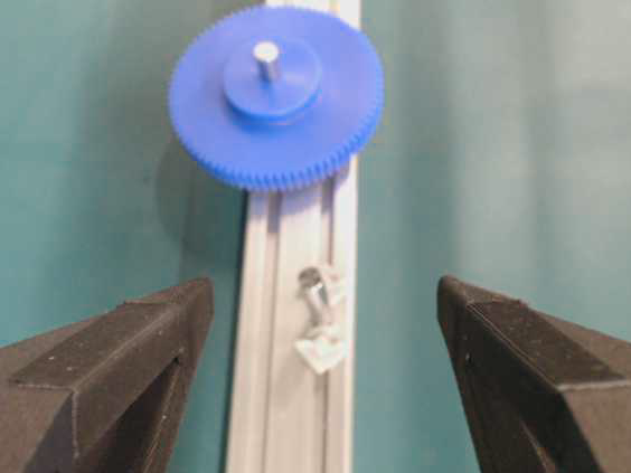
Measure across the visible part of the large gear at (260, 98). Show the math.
Physical size: about 12.4 cm
Edges: (169, 98), (382, 98)
Size in pixels = 382 - 169 = 213 px
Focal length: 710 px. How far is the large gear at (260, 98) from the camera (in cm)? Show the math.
Depth = focal length * physical size / size in pixels = 710 * 12.4 / 213 = 41.3 cm
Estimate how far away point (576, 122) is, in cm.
45.0
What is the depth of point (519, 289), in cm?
39.7
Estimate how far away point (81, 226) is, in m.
0.444
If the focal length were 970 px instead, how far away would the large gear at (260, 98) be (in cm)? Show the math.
Depth = focal length * physical size / size in pixels = 970 * 12.4 / 213 = 56.5 cm
